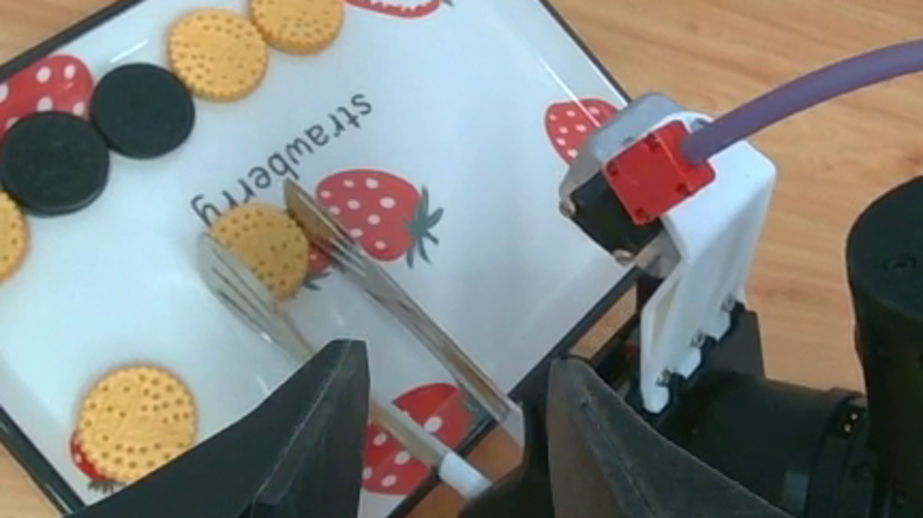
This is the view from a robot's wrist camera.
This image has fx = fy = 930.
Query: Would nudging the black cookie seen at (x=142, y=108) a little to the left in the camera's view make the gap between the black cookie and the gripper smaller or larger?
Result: larger
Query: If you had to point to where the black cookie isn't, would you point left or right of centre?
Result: right
